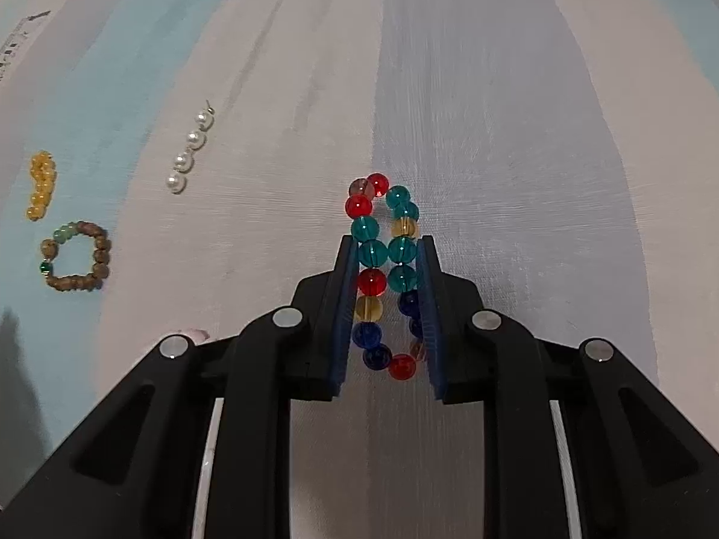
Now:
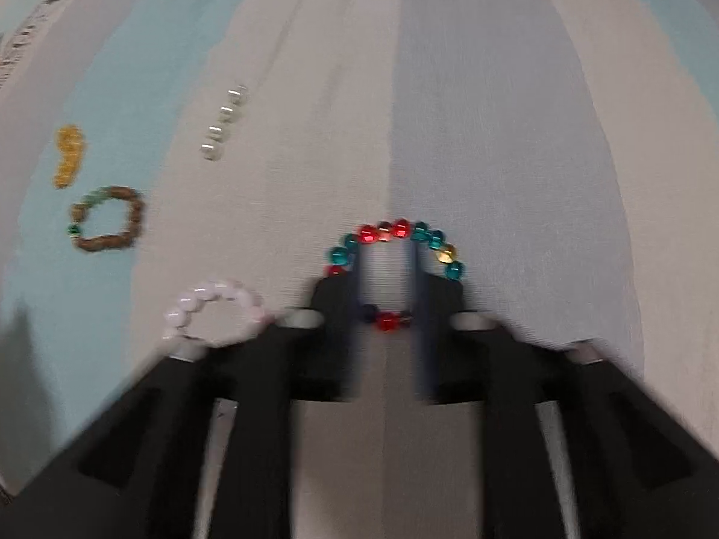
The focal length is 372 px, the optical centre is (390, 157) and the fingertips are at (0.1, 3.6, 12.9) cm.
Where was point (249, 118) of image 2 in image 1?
[217, 144]
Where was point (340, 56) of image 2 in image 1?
[318, 68]
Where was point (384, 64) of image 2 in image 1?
[367, 75]
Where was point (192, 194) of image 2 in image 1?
[157, 232]
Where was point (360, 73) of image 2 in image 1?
[340, 86]
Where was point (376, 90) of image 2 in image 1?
[358, 104]
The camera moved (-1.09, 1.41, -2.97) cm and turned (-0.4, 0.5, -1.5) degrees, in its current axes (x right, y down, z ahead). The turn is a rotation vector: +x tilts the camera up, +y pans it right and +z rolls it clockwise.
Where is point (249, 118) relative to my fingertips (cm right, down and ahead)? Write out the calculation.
Same point in image 1: (217, 144)
Lens distortion: too large to triangulate
Depth by eye ~ 22.8 cm
Right of the camera ~ -9.2 cm
Down from the camera ~ -2.5 cm
Offset = (right, down, depth) - fingertips = (-9.2, -2.5, 22.8) - (0.1, 3.6, 12.9) = (-9.3, -6.1, 9.9) cm
If I closed now, would that point be between the fingertips? no
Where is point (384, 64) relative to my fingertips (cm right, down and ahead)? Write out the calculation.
Same point in image 1: (367, 75)
Lens distortion: small
Without the rotation = (367, 75) rotated by (0.4, -0.5, 1.5) degrees = (366, 72)
Disparity in x = 366 - 384 = -18 px
Pixels from centre = 366 - 390 = -24 px
Depth = (focal length * move right - pixels from centre * move ahead) / disparity = (372 * (-1.09) - (-24) * (-2.97)) / (-18) = (-405.48 - 71.28) / (-18) = -476.76 / (-18) = 26.5 cm
Right of the camera = (x - centre x) * depth / focal length = (384 - 390) * 26.5 / 372 = -0.4 cm
Down from the camera = (y - centre y) * depth / focal length = (64 - 157) * 26.5 / 372 = -6.6 cm
Offset = (right, down, depth) - fingertips = (-0.4, -6.6, 26.5) - (0.1, 3.6, 12.9) = (-0.5, -10.2, 13.6) cm
If I closed now, would that point be between the fingertips? no
